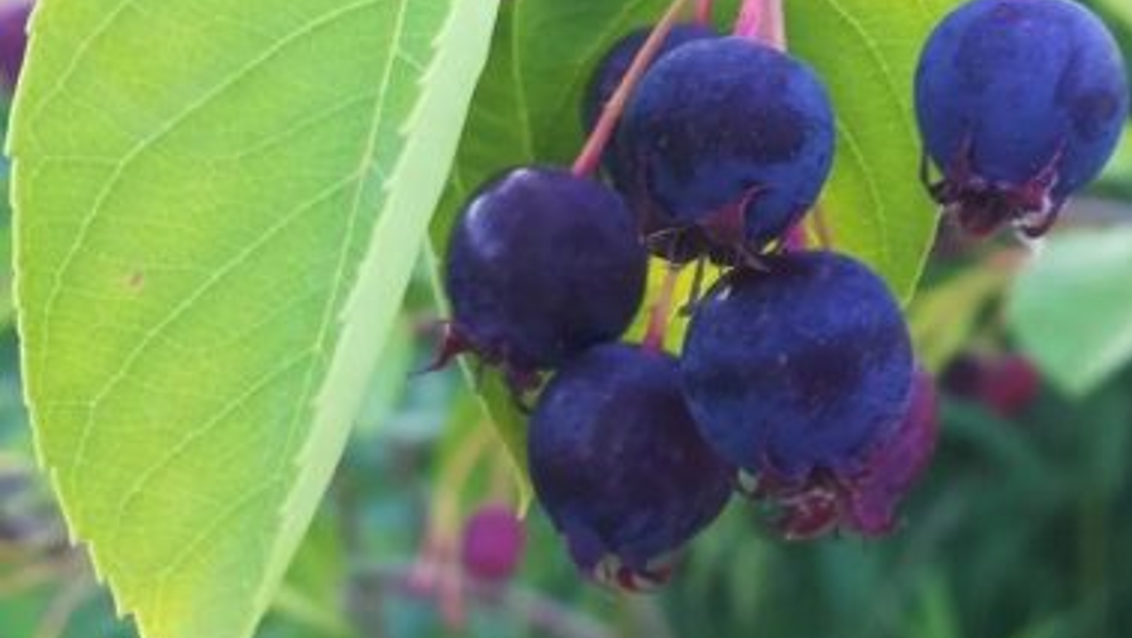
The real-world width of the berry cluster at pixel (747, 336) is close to 1 inch.
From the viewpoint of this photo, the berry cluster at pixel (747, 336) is 6 inches away.
